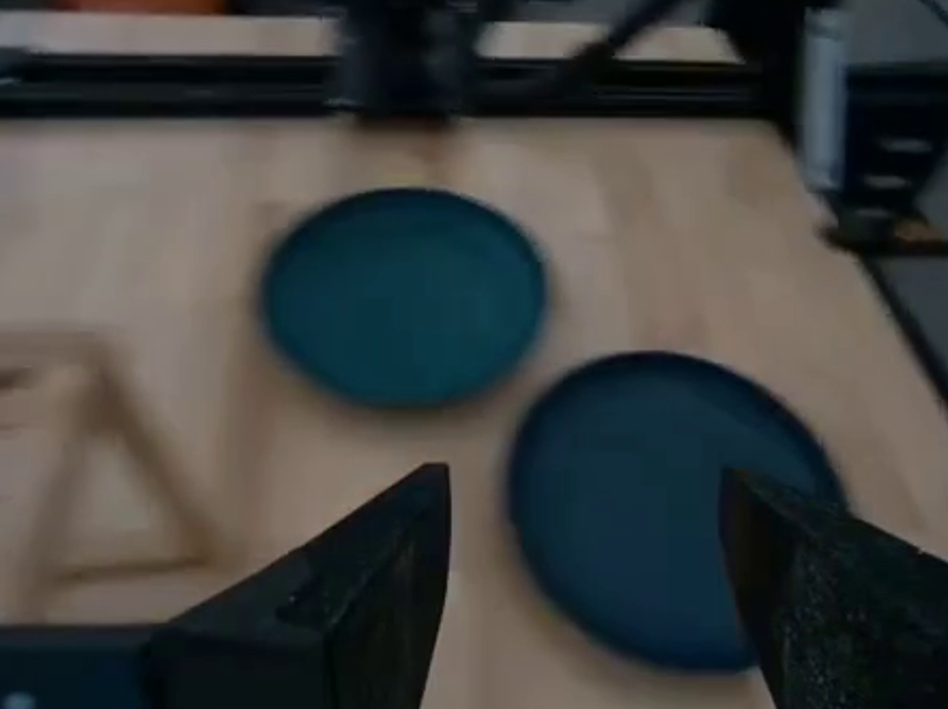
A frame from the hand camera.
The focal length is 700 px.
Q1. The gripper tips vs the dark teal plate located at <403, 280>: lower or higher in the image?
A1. Lower

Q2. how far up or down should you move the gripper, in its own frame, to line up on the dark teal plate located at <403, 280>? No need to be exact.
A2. 5cm down

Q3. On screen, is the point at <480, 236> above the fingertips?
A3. Yes

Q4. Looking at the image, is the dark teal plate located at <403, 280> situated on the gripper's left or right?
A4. Left

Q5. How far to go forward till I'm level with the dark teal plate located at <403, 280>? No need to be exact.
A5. 39cm

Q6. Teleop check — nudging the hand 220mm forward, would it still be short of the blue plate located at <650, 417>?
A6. Yes

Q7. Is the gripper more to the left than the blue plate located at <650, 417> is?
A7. Yes

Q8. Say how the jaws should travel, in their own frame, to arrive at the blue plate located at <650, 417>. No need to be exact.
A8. 6cm right, 12cm down, 31cm forward

